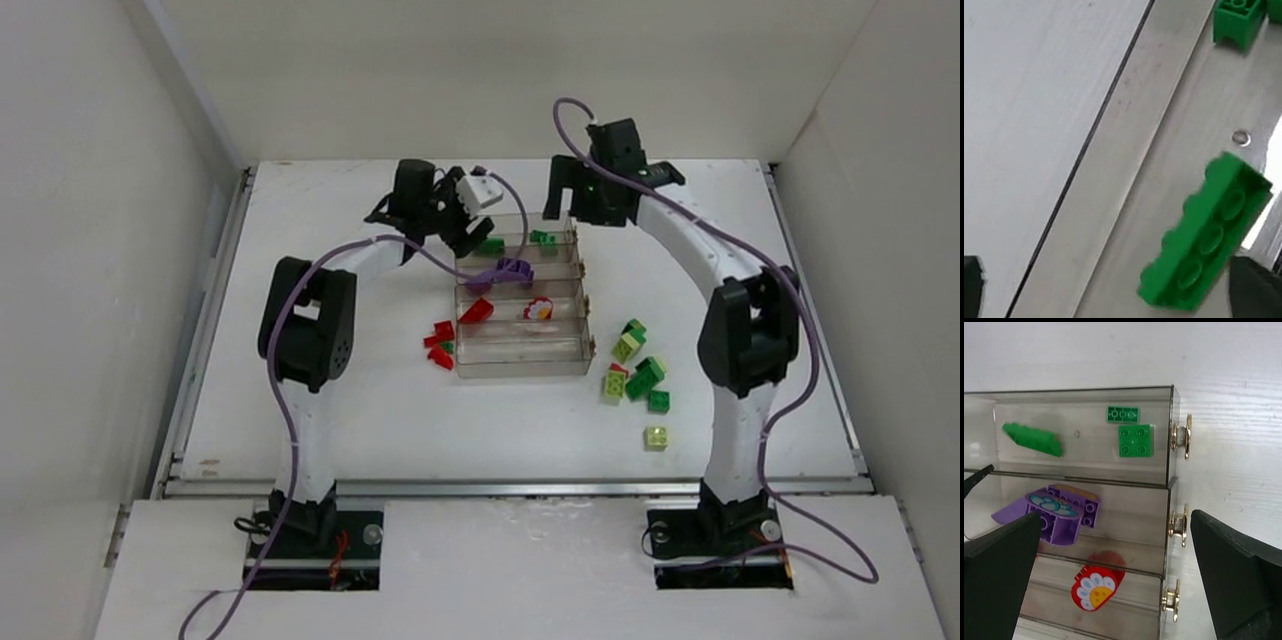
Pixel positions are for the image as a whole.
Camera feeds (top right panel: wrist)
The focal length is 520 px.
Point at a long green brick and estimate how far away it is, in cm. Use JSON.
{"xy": [1204, 233], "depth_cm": 20.4}
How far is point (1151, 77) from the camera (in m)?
0.246
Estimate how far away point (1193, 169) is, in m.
0.233
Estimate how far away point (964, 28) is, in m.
0.283
